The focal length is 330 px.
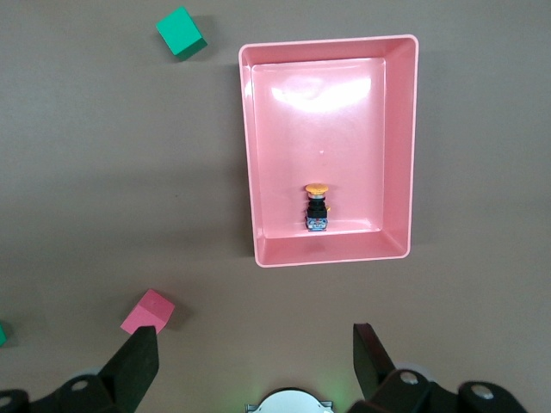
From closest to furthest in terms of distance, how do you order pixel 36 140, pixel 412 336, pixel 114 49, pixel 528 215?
pixel 114 49 → pixel 36 140 → pixel 528 215 → pixel 412 336

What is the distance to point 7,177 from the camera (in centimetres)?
57.2

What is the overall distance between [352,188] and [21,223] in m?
0.599

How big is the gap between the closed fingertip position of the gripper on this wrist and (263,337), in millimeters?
545

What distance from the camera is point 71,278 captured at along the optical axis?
0.626m

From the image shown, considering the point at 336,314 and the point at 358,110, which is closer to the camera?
the point at 358,110

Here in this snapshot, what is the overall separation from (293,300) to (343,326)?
4.64 inches

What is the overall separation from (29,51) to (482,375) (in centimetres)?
104.4

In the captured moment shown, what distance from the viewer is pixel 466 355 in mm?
692

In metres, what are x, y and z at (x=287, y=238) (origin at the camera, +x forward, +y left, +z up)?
(0.610, -0.019, -0.056)

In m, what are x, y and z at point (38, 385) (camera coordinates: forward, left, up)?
(0.690, 0.499, -0.372)

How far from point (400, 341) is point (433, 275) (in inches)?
6.12

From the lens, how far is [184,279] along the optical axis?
0.631 m

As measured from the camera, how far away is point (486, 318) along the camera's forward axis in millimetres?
669

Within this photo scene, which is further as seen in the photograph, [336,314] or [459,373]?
[459,373]

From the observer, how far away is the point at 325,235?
24.05 inches

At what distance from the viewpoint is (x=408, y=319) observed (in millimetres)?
665

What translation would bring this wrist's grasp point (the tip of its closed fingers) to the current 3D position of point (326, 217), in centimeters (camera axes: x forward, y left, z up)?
(41.1, -9.6, 4.4)

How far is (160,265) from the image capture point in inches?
24.52

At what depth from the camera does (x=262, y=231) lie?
58.9 centimetres

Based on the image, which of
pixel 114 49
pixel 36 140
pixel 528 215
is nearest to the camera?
pixel 114 49

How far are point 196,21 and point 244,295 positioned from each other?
1.580 ft

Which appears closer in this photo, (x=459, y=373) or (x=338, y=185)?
(x=338, y=185)

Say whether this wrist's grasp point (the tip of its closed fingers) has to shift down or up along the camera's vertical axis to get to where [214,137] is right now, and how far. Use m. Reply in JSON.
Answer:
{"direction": "up", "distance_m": 0.179}

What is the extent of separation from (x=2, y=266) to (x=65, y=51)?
411mm

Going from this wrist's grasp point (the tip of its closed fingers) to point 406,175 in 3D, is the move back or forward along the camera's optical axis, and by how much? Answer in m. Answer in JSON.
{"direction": "forward", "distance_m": 0.340}

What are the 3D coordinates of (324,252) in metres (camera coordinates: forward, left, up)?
(0.552, -0.077, -0.074)
